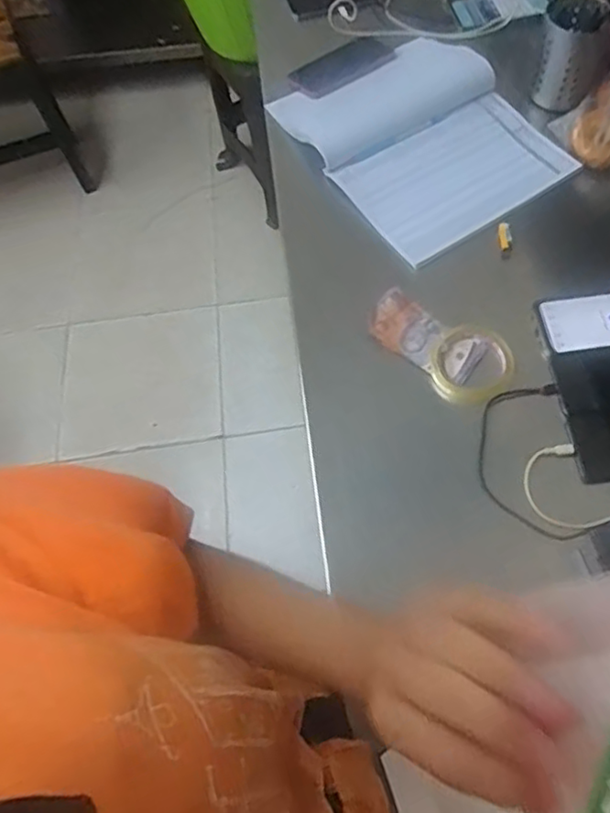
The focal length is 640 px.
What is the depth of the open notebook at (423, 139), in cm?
89.7
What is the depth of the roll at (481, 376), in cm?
74.5
